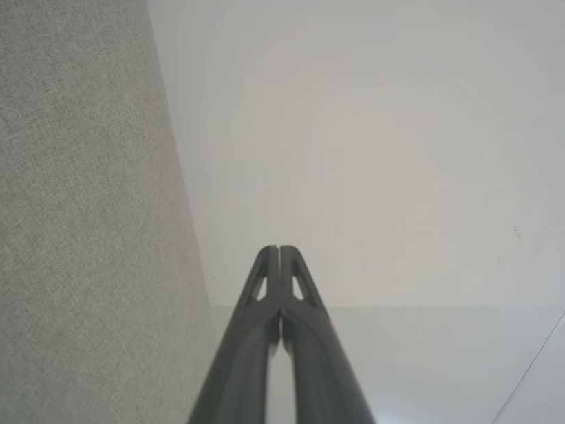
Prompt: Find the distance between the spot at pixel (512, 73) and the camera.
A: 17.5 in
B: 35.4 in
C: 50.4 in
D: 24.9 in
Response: A

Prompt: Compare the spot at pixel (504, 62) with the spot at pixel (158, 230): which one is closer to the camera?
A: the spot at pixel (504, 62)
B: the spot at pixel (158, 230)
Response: B

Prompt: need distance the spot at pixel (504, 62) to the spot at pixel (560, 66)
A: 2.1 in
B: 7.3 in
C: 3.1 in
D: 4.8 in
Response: C

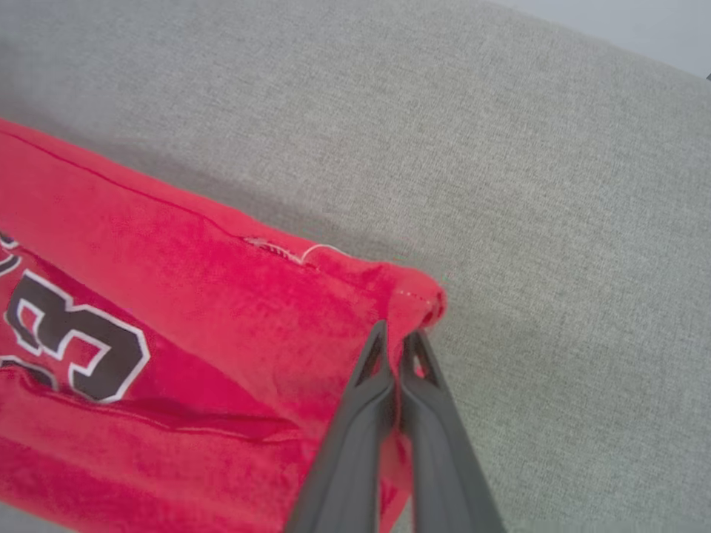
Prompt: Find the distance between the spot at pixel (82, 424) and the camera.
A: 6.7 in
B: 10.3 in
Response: A

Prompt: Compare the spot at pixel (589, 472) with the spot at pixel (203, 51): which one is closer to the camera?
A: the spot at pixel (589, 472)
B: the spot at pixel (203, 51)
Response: A

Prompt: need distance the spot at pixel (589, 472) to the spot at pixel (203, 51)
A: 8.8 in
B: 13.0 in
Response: B

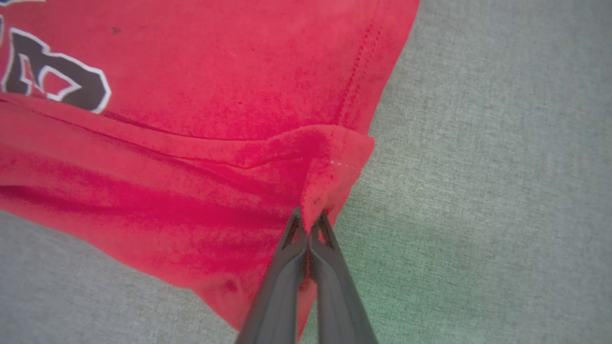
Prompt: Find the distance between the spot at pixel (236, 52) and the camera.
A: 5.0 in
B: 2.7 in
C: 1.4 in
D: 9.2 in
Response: A

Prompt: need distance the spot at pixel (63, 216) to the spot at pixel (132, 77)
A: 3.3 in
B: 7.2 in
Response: A

